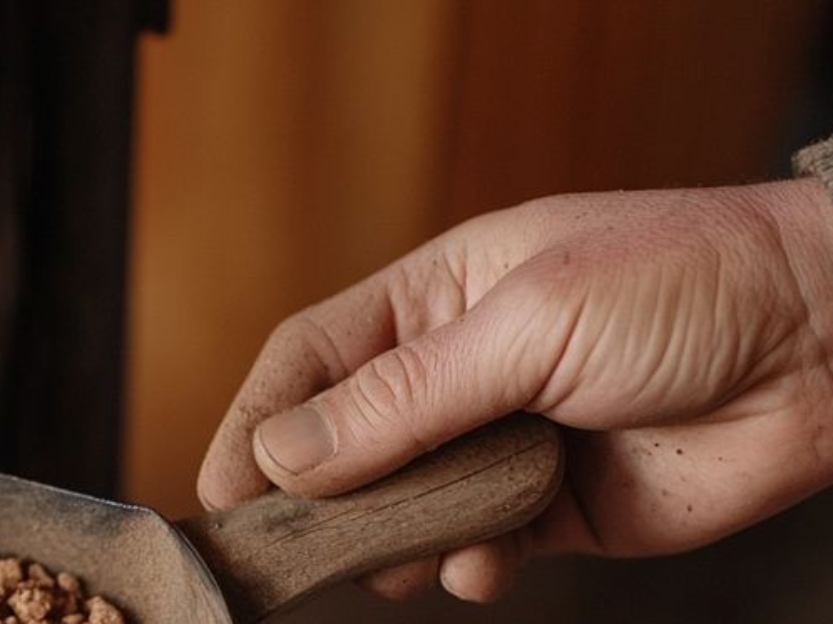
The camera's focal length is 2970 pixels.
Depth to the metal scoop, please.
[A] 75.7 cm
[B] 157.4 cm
[A] 75.7 cm
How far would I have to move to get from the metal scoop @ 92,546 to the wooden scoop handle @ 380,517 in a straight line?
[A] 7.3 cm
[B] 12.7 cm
[A] 7.3 cm
